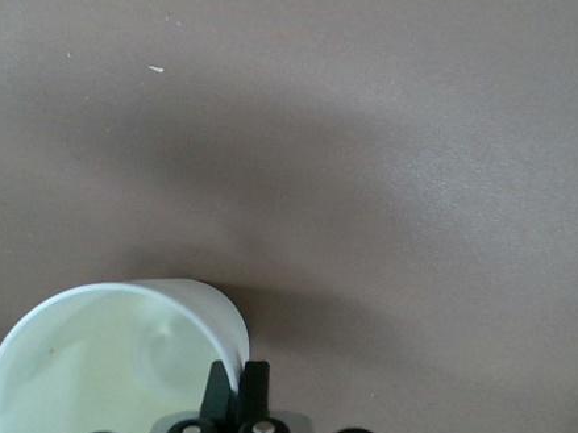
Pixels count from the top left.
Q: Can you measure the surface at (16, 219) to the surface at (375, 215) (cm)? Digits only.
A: 15.5
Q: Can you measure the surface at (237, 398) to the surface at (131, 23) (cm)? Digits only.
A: 15.4
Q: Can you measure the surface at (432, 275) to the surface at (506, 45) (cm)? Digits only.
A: 9.3
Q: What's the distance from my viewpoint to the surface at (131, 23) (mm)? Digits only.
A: 205
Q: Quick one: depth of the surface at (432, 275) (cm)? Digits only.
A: 20.7
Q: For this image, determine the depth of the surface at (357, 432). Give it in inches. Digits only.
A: 4.5
